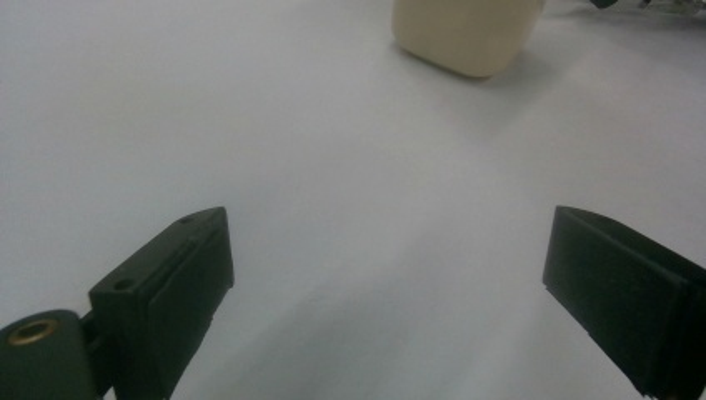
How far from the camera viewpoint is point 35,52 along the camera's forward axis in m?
0.221

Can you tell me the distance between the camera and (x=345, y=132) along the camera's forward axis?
0.195 metres

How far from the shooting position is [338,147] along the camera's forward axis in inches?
7.41

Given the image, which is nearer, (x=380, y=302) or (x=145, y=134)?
(x=380, y=302)

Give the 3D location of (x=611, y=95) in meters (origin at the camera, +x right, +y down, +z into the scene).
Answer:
(0.167, -0.067, 0.231)

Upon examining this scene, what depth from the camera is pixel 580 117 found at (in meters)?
0.215

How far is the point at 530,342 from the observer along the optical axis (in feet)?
0.441

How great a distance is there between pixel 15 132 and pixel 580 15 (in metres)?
0.393

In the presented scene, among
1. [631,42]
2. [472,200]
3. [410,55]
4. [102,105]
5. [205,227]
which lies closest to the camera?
[205,227]

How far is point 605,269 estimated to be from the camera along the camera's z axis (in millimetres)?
74

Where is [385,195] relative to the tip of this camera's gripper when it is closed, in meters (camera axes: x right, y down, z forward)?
(0.006, -0.010, 0.058)

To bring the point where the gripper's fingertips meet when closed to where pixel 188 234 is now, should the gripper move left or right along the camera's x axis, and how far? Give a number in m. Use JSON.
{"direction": "left", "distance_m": 0.044}

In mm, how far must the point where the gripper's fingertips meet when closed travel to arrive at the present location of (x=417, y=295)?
45

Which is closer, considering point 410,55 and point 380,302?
point 380,302

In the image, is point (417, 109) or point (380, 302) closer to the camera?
point (380, 302)

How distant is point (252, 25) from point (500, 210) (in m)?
0.210

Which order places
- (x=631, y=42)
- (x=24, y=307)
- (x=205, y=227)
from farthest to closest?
(x=631, y=42)
(x=24, y=307)
(x=205, y=227)

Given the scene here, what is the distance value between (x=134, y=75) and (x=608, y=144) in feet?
0.913

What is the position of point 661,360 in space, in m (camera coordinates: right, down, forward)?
(0.053, 0.028, 0.062)

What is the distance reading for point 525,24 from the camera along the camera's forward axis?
198 millimetres

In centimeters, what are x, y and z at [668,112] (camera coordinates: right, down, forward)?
(19.6, -5.5, 22.3)

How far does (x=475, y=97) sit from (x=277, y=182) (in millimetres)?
133

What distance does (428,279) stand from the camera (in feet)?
0.483

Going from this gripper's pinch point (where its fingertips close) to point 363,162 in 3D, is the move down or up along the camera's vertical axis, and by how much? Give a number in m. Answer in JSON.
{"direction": "up", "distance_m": 0.027}

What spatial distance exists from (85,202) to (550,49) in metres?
0.303

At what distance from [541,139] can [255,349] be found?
18.1 cm

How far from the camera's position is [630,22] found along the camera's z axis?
295mm
